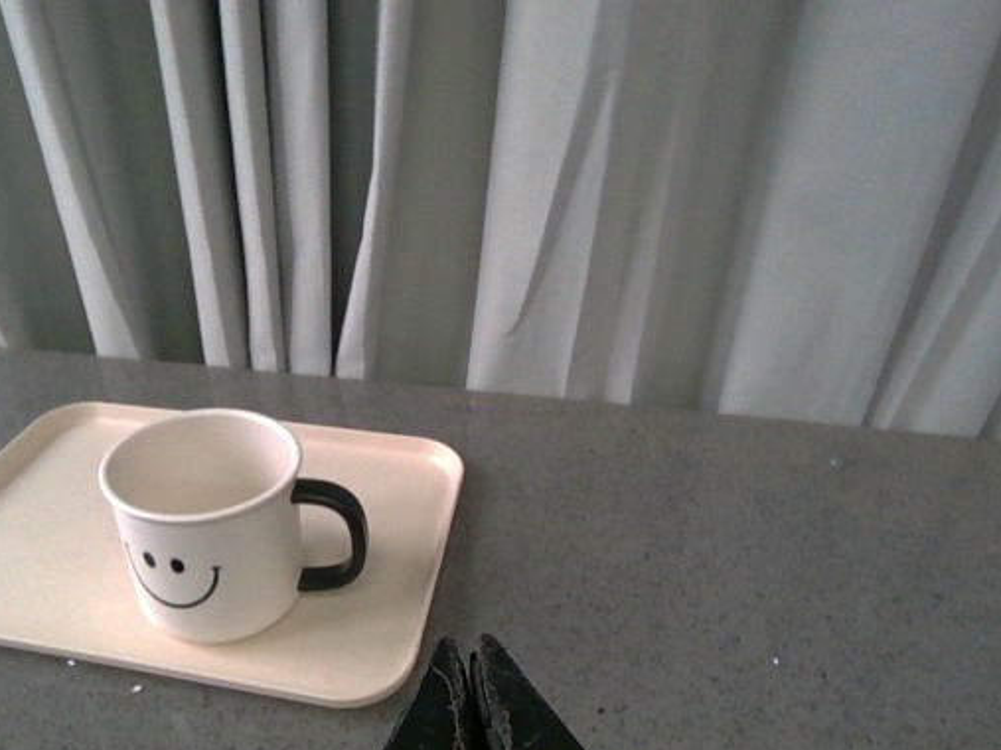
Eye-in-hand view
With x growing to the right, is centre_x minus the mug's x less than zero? no
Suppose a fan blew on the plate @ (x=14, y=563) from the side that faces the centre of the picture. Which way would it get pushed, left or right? left
